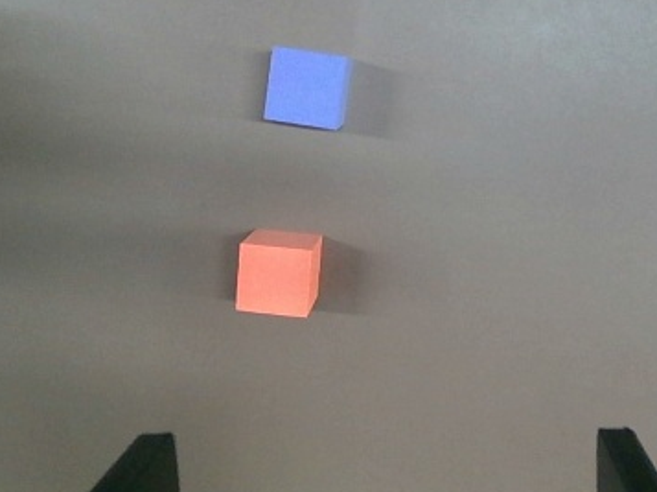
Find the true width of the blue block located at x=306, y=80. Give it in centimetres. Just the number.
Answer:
6.6
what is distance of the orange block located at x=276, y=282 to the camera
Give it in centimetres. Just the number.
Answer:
60.6
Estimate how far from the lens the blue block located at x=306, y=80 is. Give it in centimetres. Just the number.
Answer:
57.9
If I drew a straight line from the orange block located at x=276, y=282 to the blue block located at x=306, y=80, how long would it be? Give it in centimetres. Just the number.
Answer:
17.3
